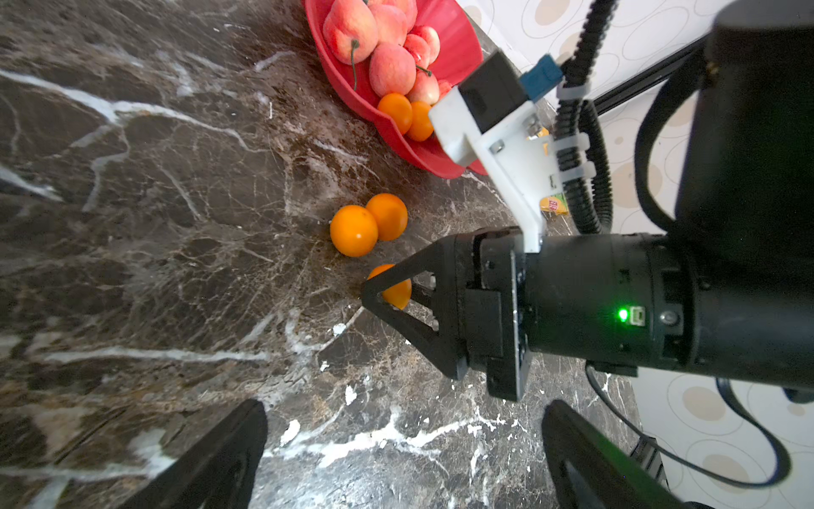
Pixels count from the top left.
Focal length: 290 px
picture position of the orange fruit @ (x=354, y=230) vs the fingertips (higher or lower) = Higher.
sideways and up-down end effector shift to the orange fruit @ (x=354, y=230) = Left by 1.2 in / up by 0.7 in.
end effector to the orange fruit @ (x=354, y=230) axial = 4.2 in.
